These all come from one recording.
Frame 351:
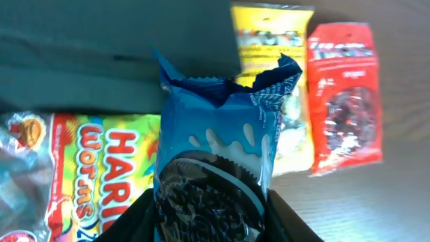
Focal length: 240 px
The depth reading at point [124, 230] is 6 cm.
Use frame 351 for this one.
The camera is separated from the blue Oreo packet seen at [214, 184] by 7 cm.
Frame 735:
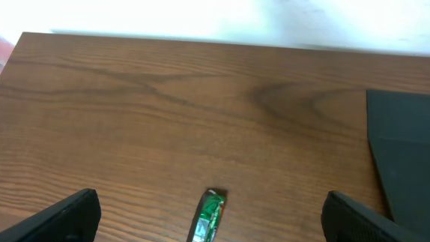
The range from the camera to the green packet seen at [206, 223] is 32 cm.
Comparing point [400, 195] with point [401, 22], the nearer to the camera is point [400, 195].
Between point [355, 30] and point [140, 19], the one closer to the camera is point [355, 30].
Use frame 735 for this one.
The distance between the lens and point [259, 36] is 44 cm.
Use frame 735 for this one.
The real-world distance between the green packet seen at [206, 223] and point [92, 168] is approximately 21 cm.
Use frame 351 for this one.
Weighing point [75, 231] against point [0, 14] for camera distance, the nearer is point [0, 14].
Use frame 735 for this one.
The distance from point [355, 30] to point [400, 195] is 25 cm.
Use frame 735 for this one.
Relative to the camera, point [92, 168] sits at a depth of 39 cm.
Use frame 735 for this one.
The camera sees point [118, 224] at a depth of 36 cm.
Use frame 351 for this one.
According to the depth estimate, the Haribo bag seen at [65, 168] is 17 cm from the camera.
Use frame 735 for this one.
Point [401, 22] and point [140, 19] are 43 cm apart.
